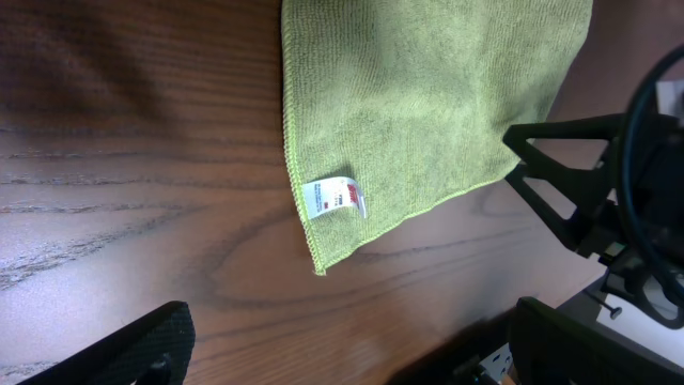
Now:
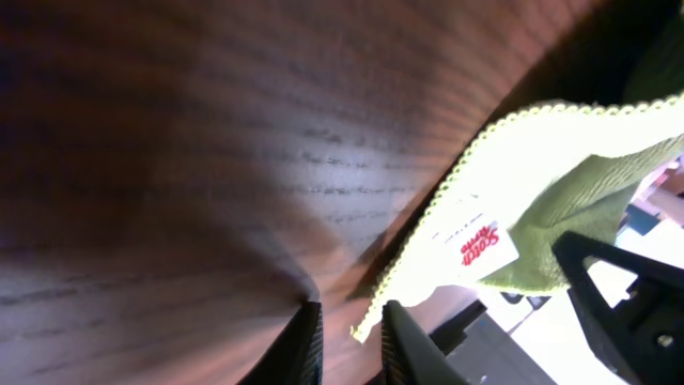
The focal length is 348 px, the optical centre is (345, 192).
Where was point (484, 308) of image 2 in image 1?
[545, 302]
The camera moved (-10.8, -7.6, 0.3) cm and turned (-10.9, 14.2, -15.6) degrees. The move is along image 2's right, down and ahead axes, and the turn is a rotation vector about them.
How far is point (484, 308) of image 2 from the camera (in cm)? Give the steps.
Same point in image 1: (545, 302)
Lens distortion: small
With the camera's turn undone = (545, 302) rotated by (10.9, -14.2, 15.6) degrees = (414, 258)
Disparity in x = 414 − 484 = -70 px
Pixels from centre = 414 − 345 = 69 px
Depth = (focal length × move right − pixels from centre × move ahead) ÷ disparity = (348 × (-10.8) − 69 × 0.3) ÷ (-70) = (-3758.4 − 20.7) ÷ (-70) = -3779.1 ÷ (-70) = 54.0 cm
